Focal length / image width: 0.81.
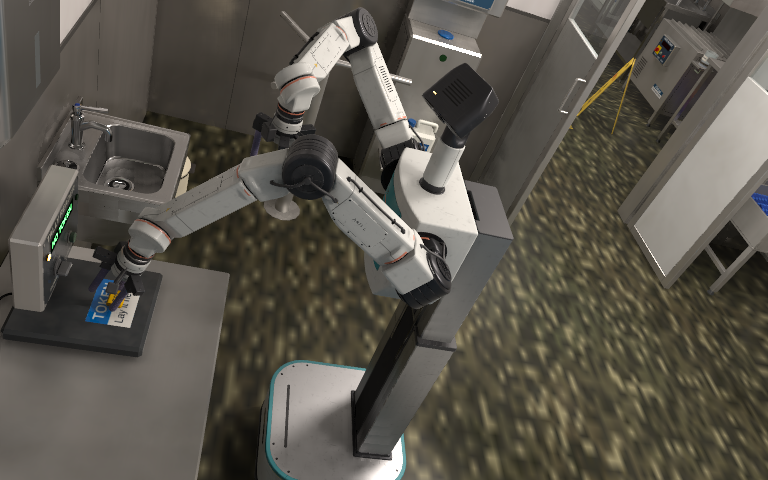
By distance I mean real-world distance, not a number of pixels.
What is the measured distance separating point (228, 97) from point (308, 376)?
197.1 centimetres

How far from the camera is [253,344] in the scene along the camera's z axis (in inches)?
105.03

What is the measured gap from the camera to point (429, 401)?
2747mm

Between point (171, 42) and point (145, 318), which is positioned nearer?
point (145, 318)

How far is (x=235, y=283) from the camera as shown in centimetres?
288.8

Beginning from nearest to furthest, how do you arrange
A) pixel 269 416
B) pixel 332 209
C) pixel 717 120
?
pixel 332 209, pixel 269 416, pixel 717 120

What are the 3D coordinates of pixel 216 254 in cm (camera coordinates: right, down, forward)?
(-79.9, 6.9, 298.4)

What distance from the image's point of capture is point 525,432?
2793mm

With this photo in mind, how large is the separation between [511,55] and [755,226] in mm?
1892

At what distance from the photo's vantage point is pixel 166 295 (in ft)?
5.364

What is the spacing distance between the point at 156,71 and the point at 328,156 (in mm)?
2659

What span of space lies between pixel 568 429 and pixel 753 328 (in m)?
1.930

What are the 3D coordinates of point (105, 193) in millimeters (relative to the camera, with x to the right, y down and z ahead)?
(-803, -134, 1804)

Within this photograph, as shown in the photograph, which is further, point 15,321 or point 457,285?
point 457,285

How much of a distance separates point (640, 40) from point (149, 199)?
725.3 cm

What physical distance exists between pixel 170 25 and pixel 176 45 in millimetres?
112

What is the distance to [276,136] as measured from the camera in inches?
57.49

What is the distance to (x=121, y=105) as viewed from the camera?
2819 mm

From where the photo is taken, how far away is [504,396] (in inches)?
114.56

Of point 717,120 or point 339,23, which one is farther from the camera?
point 717,120

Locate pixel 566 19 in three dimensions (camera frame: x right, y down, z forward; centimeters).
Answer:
(98.0, -118.3, 335.6)

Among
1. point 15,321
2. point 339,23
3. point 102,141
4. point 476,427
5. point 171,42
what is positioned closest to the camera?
point 15,321

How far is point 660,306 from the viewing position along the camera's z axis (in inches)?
152.35
